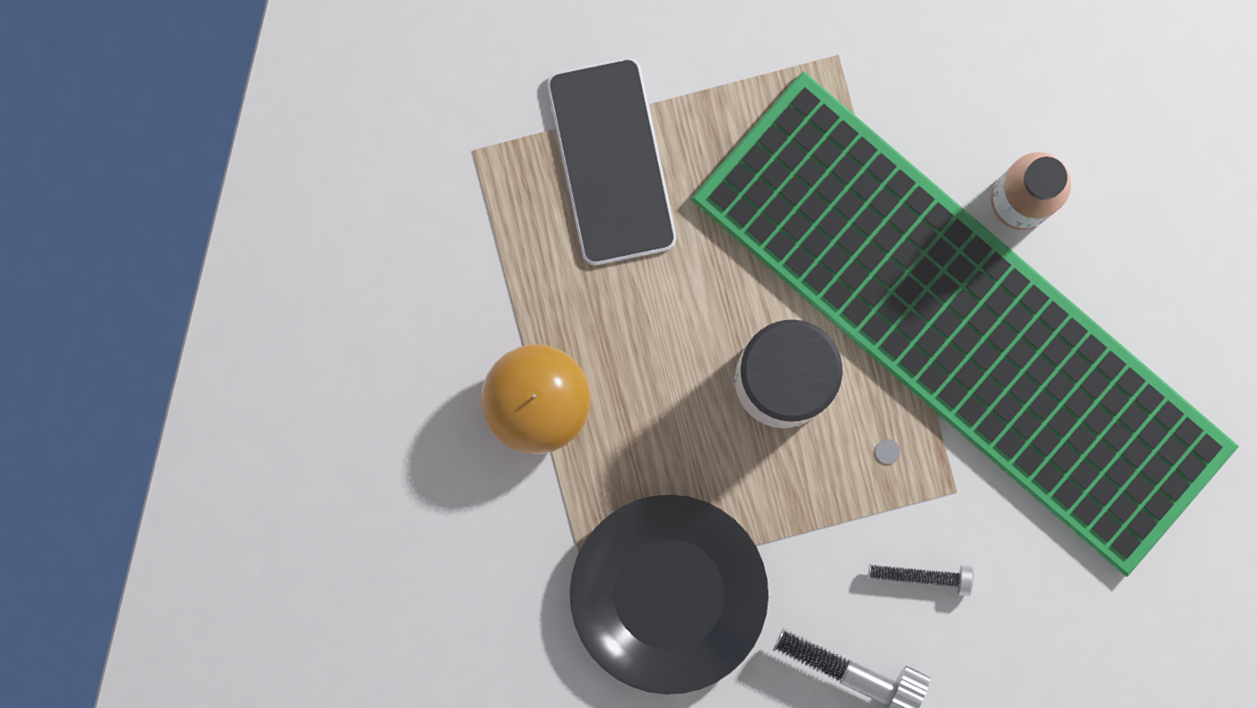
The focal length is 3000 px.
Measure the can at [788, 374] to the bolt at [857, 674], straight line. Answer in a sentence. The can at [788, 374] and the bolt at [857, 674] are 0.8 feet apart.
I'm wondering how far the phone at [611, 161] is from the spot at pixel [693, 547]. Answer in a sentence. The distance from the spot at pixel [693, 547] to the phone at [611, 161] is 1.0 feet.
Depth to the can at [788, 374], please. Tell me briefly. The camera depth at the can at [788, 374] is 7.1 feet.
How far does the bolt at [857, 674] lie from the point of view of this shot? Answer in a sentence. From the viewpoint of this photo, the bolt at [857, 674] is 7.3 feet away.
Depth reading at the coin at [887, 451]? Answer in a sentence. The camera is separated from the coin at [887, 451] by 7.4 feet.
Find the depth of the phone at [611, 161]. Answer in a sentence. From the viewpoint of this photo, the phone at [611, 161] is 7.4 feet away.
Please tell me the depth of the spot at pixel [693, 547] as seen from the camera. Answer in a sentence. The z-distance from the camera to the spot at pixel [693, 547] is 7.4 feet.
